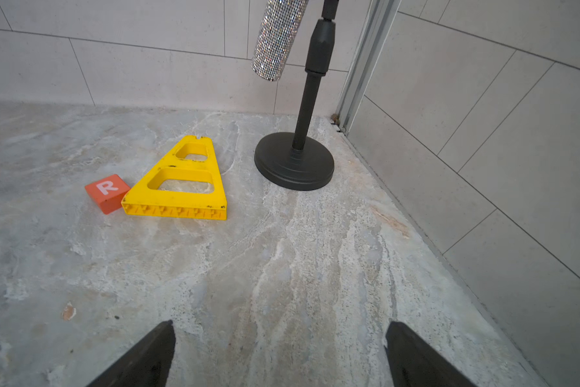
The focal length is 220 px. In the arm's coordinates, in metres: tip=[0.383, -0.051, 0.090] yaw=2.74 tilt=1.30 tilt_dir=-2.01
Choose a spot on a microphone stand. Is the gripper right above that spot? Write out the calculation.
Microphone stand: pixel (293, 159)
Spot straight below the gripper: (263, 380)
Gap right in the picture: about 0.025 m
Gap up in the picture: about 0.248 m
Picture right, in the arm's axes = (cos(yaw), sin(yaw)) = (cos(2.74), sin(2.74)) = (-0.920, 0.391)
Picture up, in the arm's axes = (-sin(yaw), cos(yaw)) = (-0.391, -0.920)
Move = gap right * picture right + gap up * picture up = 0.025 * (-0.920, 0.391) + 0.248 * (-0.391, -0.920) = (-0.120, -0.218) m
Target = tip + move = (0.383, -0.051) + (-0.120, -0.218) = (0.263, -0.269) m
Distance to move = sqrt((-0.120)^2 + (-0.218)^2) = 0.249 m
Lined up (within 0.02 m)? 0.249 >= 0.02, so no
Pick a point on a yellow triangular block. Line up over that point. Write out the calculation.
Yellow triangular block: pixel (145, 200)
Spot straight below the gripper: (263, 380)
Gap right in the picture: about -0.130 m
Gap up in the picture: about 0.130 m
Picture right, in the arm's axes = (cos(yaw), sin(yaw)) = (cos(2.74), sin(2.74)) = (-0.920, 0.391)
Picture up, in the arm's axes = (-sin(yaw), cos(yaw)) = (-0.391, -0.920)
Move = gap right * picture right + gap up * picture up = -0.130 * (-0.920, 0.391) + 0.130 * (-0.391, -0.920) = (0.069, -0.170) m
Target = tip + move = (0.383, -0.051) + (0.069, -0.170) = (0.452, -0.221) m
Distance to move = sqrt(0.069^2 + (-0.170)^2) = 0.183 m
Lined up to begin with (within 0.02 m)? 0.183 >= 0.02, so no
